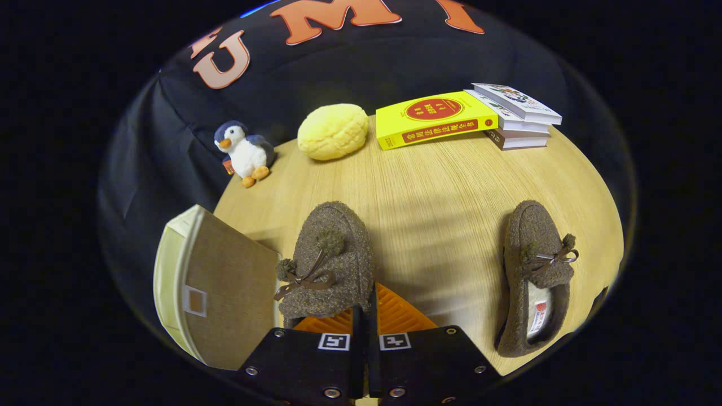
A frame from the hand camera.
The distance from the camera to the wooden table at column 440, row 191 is 11.3 in.
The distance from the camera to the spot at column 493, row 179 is 10.4 in.
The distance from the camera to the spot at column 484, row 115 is 10.9 in.
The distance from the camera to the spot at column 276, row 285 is 10.1 in.
